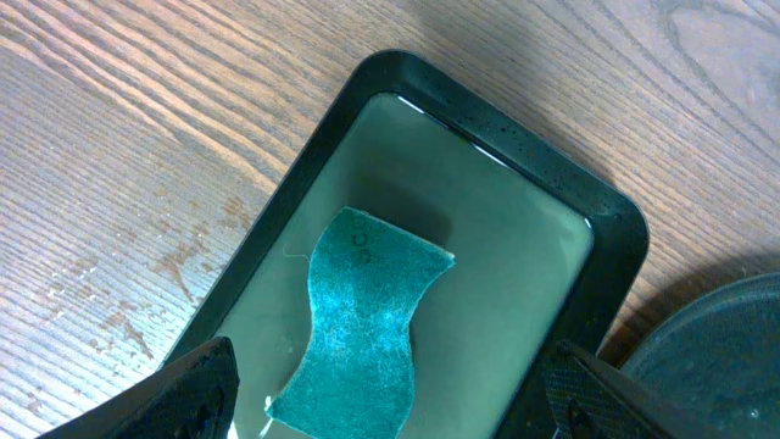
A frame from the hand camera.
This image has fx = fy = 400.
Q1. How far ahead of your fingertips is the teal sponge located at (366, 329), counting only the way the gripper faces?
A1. 85 millimeters

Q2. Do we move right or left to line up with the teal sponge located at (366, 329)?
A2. left

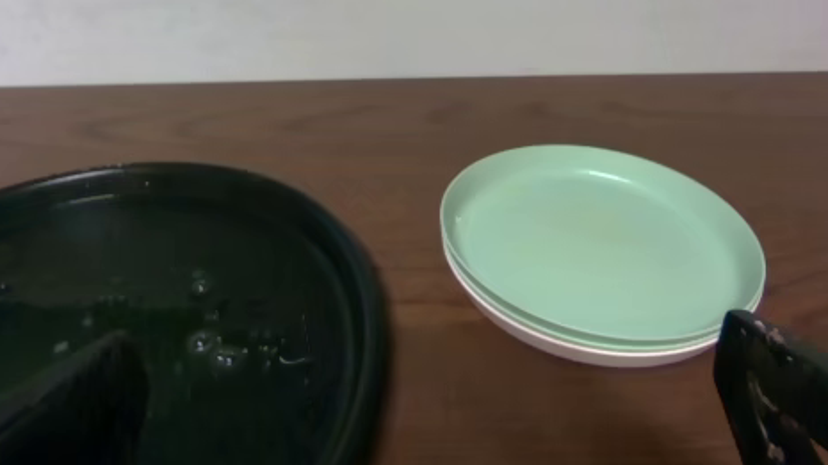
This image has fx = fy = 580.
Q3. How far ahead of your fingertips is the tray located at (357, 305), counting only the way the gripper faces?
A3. 185 millimeters

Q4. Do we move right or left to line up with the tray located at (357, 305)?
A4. left

